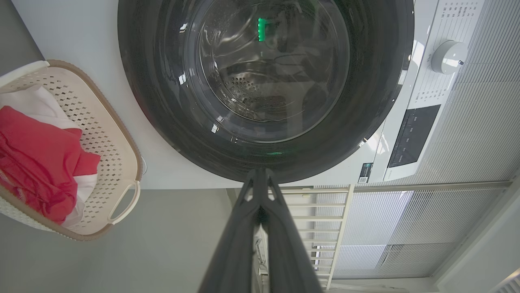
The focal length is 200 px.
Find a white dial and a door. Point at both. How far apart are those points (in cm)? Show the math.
White dial: at (446, 55), depth ≈ 33.8 cm
Door: at (378, 101), depth ≈ 34.1 cm
Gap across the image ≈ 15.5 cm
Depth gap = 34.1 − 33.8 = 0.3 cm
Distance = √(gap across the image² + depth gap²) = √(15.5² + 0.3²) = 15.5 cm
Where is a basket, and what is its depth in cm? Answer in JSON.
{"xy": [121, 134], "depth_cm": 43.3}
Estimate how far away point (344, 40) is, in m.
0.32
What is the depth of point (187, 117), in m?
0.40
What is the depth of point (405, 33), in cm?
27.7
